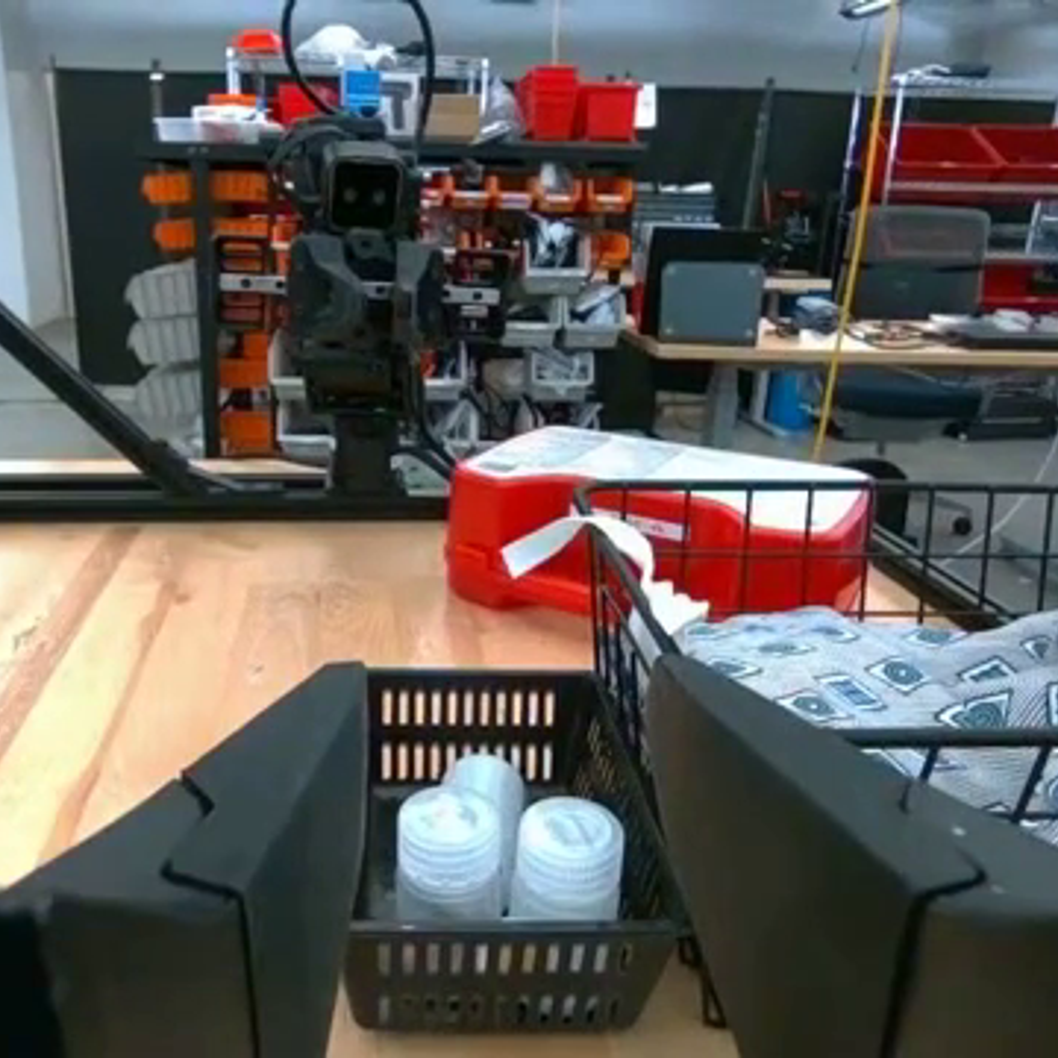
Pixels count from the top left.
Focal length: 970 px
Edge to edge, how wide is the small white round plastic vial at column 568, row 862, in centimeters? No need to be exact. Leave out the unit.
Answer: 3
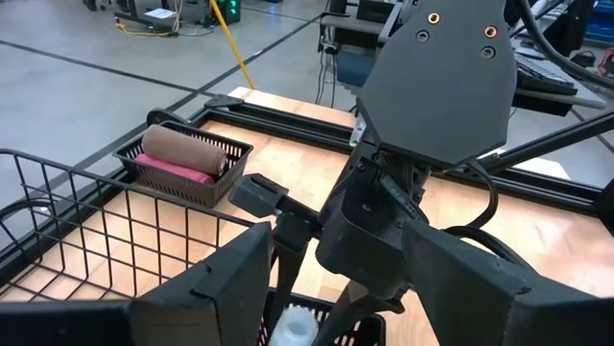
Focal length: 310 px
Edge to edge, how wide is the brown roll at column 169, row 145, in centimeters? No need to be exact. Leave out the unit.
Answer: 4
